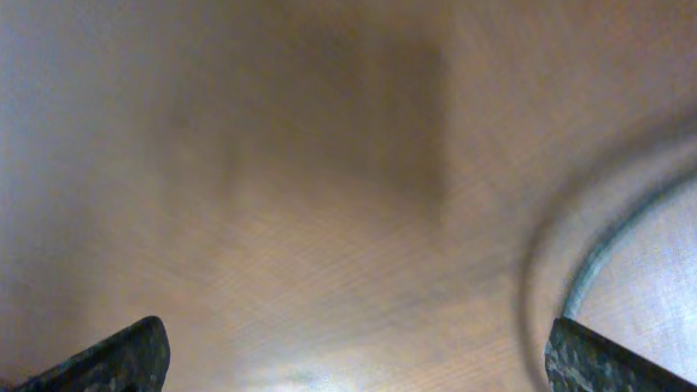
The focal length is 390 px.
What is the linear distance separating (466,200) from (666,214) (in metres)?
0.07

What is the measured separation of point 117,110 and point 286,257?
13.1 cm

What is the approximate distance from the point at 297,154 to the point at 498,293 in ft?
0.35

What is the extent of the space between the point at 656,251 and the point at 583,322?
37 millimetres

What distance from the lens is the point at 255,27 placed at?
0.596ft

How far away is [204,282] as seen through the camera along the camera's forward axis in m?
0.22

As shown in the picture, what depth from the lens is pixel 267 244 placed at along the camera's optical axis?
20.1cm

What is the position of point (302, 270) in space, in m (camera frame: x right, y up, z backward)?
(-0.023, -0.037, -0.196)

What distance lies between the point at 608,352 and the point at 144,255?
0.24 metres

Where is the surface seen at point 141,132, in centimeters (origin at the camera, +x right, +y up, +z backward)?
(-11.5, 3.6, -22.1)

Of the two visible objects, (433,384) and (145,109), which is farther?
(145,109)

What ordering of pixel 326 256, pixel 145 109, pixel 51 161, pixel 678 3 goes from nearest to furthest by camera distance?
pixel 678 3
pixel 326 256
pixel 145 109
pixel 51 161

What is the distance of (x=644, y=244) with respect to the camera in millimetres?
137

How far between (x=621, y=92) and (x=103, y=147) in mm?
262

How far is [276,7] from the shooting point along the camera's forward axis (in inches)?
6.92

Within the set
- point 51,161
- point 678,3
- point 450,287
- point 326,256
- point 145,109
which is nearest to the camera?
point 678,3

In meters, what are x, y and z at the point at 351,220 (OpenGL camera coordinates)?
(0.002, -0.011, -0.180)

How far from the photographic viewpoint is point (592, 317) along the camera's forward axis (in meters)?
0.15

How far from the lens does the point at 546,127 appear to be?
14.3 centimetres

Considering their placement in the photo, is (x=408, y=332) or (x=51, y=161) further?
(x=51, y=161)

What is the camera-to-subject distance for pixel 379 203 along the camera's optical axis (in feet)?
0.57

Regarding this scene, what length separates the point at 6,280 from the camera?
0.989ft

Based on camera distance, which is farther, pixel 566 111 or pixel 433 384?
pixel 433 384
